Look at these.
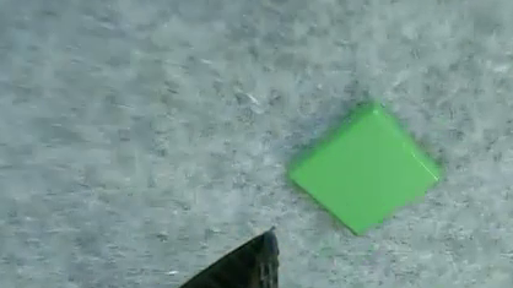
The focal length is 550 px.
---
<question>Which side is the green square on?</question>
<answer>Right</answer>
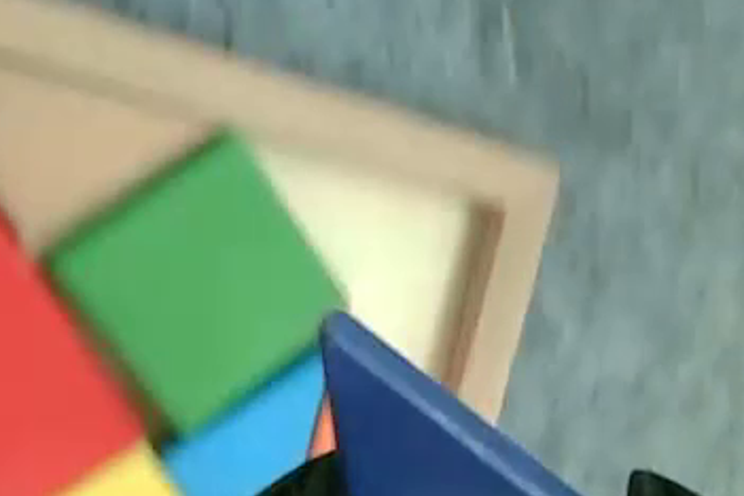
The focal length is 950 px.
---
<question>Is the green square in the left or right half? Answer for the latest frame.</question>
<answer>Left</answer>
